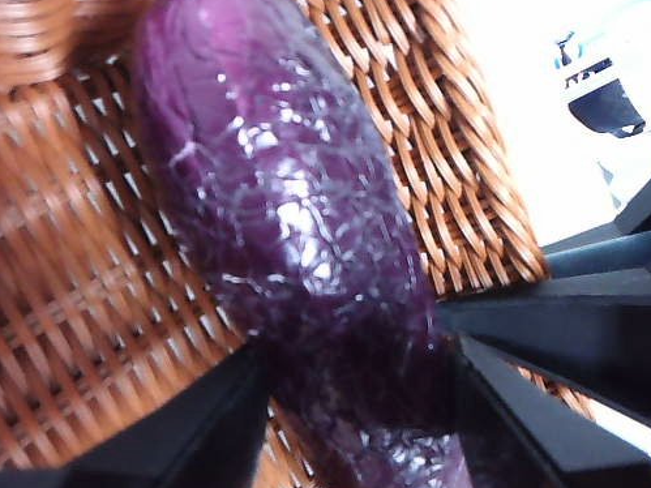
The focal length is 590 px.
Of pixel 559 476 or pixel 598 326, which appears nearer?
pixel 559 476

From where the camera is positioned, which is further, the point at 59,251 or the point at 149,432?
the point at 59,251

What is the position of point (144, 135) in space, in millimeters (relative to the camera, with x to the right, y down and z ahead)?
(-31, -19, 103)

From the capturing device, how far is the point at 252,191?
9.8 centimetres

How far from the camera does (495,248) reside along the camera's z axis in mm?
179

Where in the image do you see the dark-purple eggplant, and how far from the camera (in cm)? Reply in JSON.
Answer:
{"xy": [286, 204], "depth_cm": 9.9}

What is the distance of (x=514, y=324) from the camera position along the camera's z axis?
164mm

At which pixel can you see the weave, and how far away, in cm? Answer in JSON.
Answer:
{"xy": [51, 296], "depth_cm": 15.6}

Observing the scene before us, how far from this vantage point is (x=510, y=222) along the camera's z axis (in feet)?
0.566

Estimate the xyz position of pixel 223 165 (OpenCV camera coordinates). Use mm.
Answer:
(-17, -13, 98)

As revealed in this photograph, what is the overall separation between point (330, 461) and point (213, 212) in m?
0.057

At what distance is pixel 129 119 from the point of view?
0.170 meters

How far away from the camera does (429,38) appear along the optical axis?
168 millimetres

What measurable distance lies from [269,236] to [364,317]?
24 millimetres

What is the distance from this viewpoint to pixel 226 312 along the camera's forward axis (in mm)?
115

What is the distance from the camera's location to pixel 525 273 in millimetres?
178

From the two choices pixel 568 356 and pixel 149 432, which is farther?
pixel 568 356

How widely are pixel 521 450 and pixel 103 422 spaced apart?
112mm
